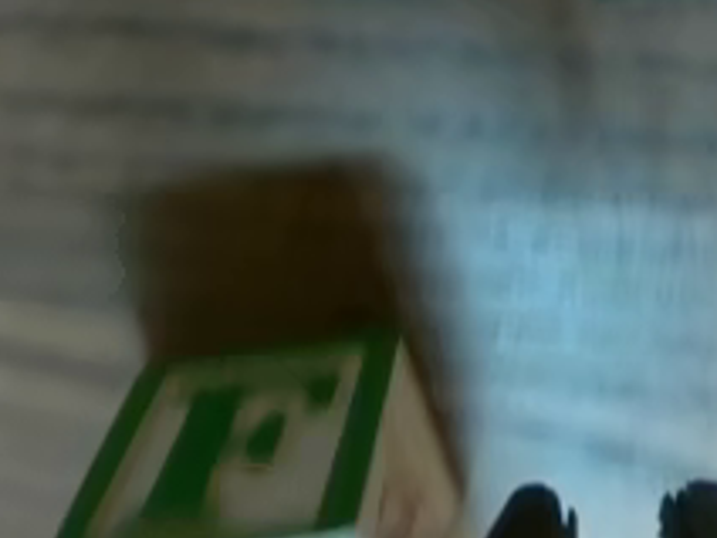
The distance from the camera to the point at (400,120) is 10.7 centimetres.
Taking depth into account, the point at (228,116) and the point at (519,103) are 2.8 centimetres apart.
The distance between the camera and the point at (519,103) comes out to 10.4 centimetres.
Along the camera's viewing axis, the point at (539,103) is 10.4 centimetres out.
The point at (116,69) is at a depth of 10.9 centimetres.
